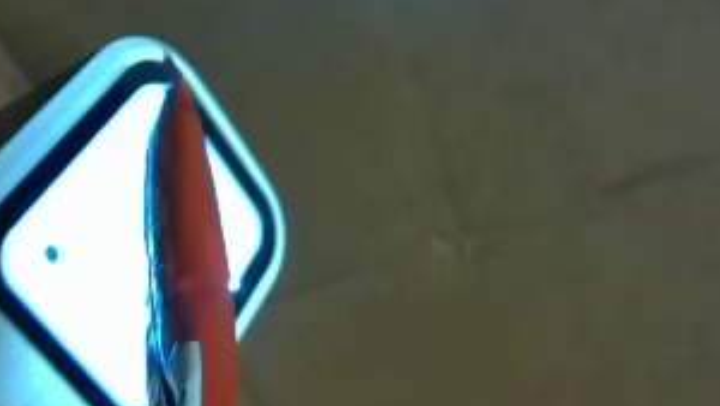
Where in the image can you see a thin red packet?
[183, 248]

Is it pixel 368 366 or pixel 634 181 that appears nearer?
pixel 634 181

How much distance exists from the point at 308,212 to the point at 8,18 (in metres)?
0.14

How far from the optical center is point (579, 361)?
1.121ft

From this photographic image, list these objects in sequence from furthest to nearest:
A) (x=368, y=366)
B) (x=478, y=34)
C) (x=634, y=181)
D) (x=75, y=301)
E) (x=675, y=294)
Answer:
(x=368, y=366) → (x=675, y=294) → (x=634, y=181) → (x=478, y=34) → (x=75, y=301)

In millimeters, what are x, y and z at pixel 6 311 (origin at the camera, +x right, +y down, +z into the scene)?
(-76, 23, 156)

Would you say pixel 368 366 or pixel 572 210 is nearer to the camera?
pixel 572 210

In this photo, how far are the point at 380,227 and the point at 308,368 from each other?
0.09 metres

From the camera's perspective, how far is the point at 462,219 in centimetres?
31.4

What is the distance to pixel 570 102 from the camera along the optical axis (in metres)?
0.28

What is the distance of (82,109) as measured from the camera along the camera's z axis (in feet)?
0.60

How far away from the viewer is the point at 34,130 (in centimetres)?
17.1

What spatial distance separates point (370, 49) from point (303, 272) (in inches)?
4.07

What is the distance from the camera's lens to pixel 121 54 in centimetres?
19.4

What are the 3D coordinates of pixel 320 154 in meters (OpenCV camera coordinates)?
(-0.016, -0.019, 0.306)

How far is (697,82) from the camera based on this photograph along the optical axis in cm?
27.7

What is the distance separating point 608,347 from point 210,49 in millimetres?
197

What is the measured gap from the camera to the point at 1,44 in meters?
0.28
